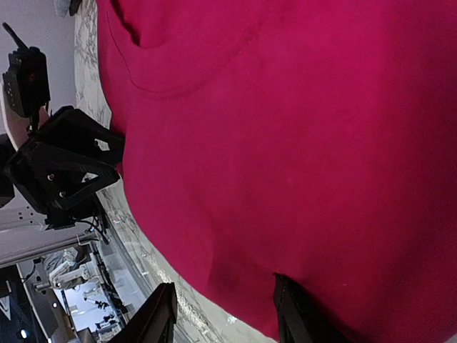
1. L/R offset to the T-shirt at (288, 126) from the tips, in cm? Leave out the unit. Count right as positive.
+2.0
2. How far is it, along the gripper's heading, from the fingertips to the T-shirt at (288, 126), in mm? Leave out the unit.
13
